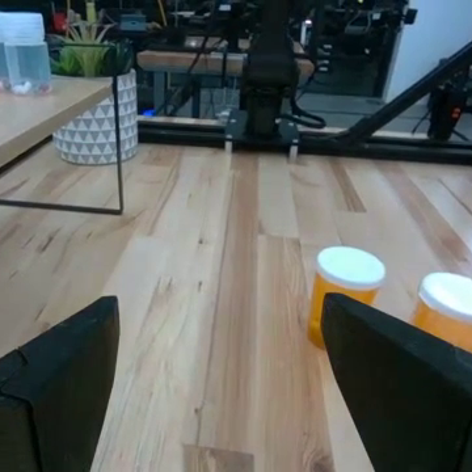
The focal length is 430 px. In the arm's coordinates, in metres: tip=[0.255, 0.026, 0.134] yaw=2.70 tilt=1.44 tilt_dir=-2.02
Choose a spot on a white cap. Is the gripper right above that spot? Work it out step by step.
White cap: at (452, 294)
Spot straight below the gripper: below the image
Offset right in the image ≈ 0.159 m
Offset up in the image ≈ 0.127 m
Image right, in the arm's axes = (cos(yaw), sin(yaw)) = (cos(2.70), sin(2.70)) = (-0.904, 0.427)
Image up, in the arm's axes = (-sin(yaw), cos(yaw)) = (-0.427, -0.904)
Move = offset right × image right + offset up × image up = 0.159 × (-0.904, 0.427) + 0.127 × (-0.427, -0.904) = (-0.198, -0.047) m
Target = tip + move = (0.255, 0.026) + (-0.198, -0.047) = (0.057, -0.021) m
Length of the move = √((-0.198)² + (-0.047)²) = 0.204 m
Lined up (within 0.02 m)? 0.204 ≥ 0.02, so no
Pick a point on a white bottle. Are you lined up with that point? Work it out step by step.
White bottle: at (26, 47)
Spot straight below the gripper: below the image
Offset right in the image ≈ -0.138 m
Offset up in the image ≈ 0.288 m
Image right, in the arm's axes = (cos(yaw), sin(yaw)) = (cos(2.70), sin(2.70)) = (-0.904, 0.427)
Image up, in the arm's axes = (-sin(yaw), cos(yaw)) = (-0.427, -0.904)
Move = offset right × image right + offset up × image up = -0.138 × (-0.904, 0.427) + 0.288 × (-0.427, -0.904) = (0.002, -0.319) m
Target = tip + move = (0.255, 0.026) + (0.002, -0.319) = (0.257, -0.293) m
Length of the move = √(0.002² + (-0.319)²) = 0.319 m
Lined up (within 0.02 m)? 0.319 ≥ 0.02, so no
